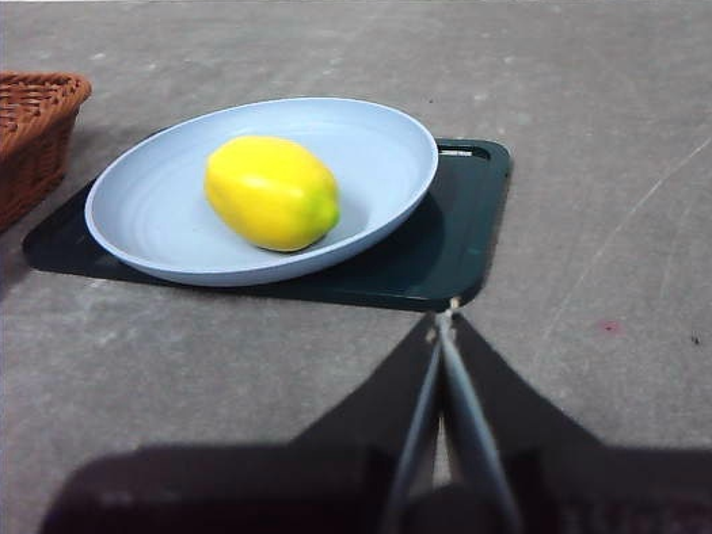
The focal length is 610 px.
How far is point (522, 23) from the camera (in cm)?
64.9
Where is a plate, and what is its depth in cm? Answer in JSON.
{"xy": [149, 214], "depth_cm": 36.5}
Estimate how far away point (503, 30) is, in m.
0.636
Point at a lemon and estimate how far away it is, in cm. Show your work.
Location: (270, 187)
Endpoints: (225, 144), (319, 238)
Apparent span = sqrt((319 - 225)**2 + (238 - 144)**2) = 133 px
Real span ~ 7.2 cm
Depth = focal length * real span / apparent span = 610 * 7.2 / 133 = 33.0 cm
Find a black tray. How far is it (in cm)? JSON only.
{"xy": [433, 262], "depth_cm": 32.3}
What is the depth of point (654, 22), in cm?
62.8
